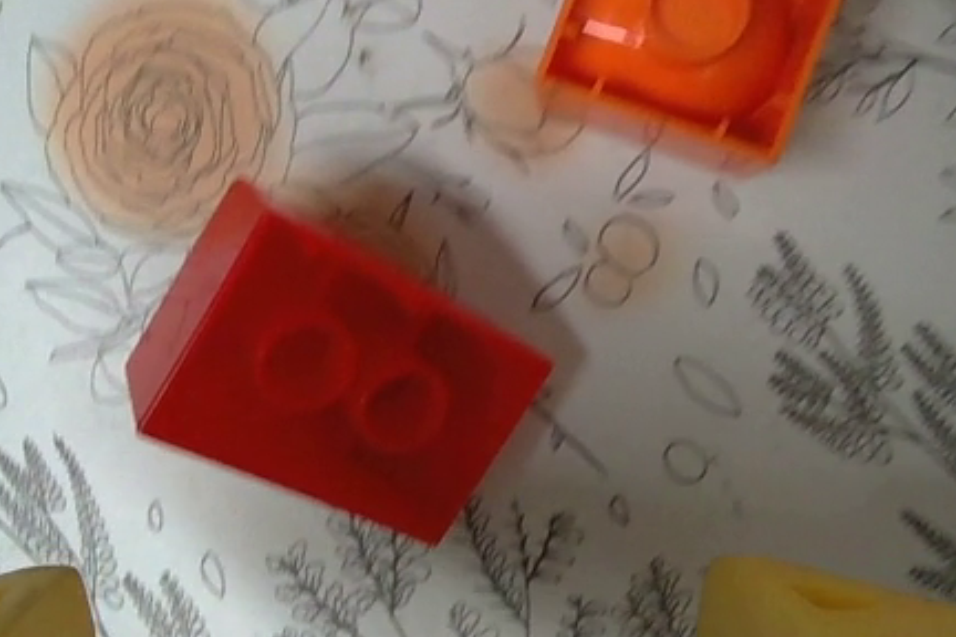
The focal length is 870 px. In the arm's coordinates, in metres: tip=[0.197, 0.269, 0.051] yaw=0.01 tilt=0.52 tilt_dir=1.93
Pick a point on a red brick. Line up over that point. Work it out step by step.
Red brick: at (335, 374)
Where the gripper would land: (431, 537)
Offset right in the picture ~ -0.010 m
Offset up in the picture ~ 0.023 m
Picture right, in the arm's axes = (cos(yaw), sin(yaw)) = (cos(0.01), sin(0.01)) = (1.000, 0.010)
Picture up, in the arm's axes = (-sin(yaw), cos(yaw)) = (-0.010, 1.000)
Move = offset right * picture right + offset up * picture up = -0.010 * (1.000, 0.010) + 0.023 * (-0.010, 1.000) = (-0.010, 0.023) m
Goal = tip + move = (0.197, 0.269) + (-0.010, 0.023) = (0.187, 0.292) m
Length of the move = sqrt((-0.010)**2 + 0.023**2) = 0.025 m
Lined up already (within 0.02 m)? 0.025 >= 0.02, so no
